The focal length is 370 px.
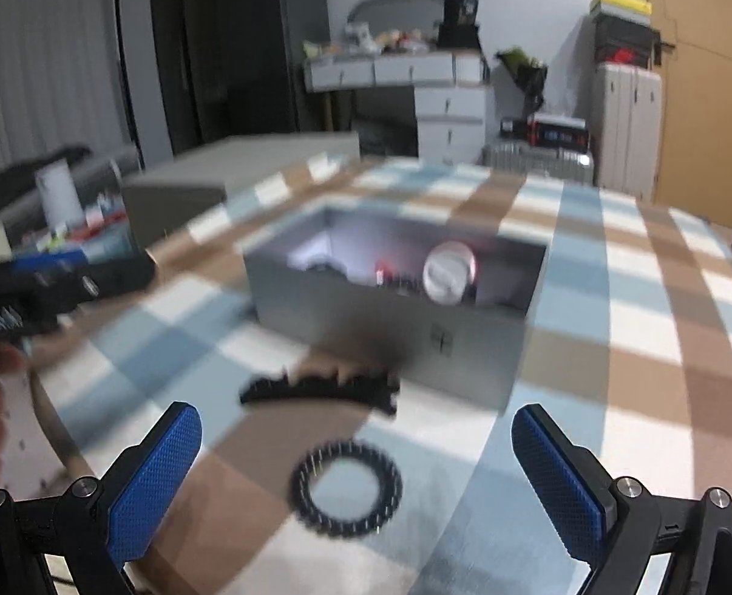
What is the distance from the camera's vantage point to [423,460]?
17.1cm

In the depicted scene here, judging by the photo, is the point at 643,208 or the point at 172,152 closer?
the point at 643,208

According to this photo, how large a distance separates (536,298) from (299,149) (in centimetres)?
59.1

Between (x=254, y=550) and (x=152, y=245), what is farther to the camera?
(x=152, y=245)

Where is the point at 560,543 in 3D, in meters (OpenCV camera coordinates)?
(0.086, 0.108, 0.121)

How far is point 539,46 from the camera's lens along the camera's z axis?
4.994ft

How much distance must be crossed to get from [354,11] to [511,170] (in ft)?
4.707

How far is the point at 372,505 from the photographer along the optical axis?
0.151 meters

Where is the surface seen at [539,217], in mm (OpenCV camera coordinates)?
(215, -98, 419)

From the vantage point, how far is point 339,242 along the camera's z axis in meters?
0.314

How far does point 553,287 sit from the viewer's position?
0.289 meters

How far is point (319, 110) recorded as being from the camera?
1.997m

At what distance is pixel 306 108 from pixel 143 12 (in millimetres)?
1777

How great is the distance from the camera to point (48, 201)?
0.841m

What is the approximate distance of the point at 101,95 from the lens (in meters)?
2.282

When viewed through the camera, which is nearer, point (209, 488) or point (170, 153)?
point (209, 488)

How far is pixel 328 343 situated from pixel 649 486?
20.9 cm
